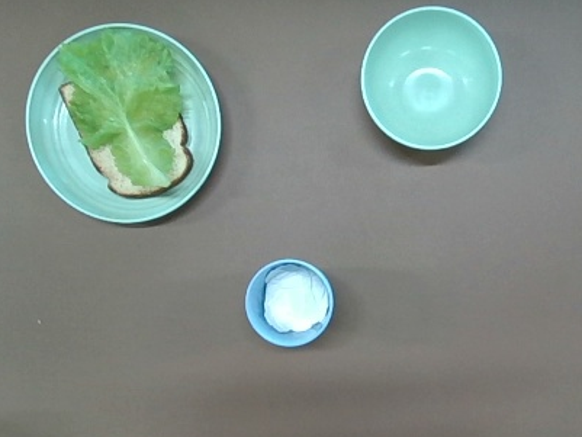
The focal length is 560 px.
To fit around the pale-green bowl at (431, 64), the fingers should spread thirteen centimetres.
The green plate at (61, 158) lies at roughly fifty-eight centimetres from the camera.
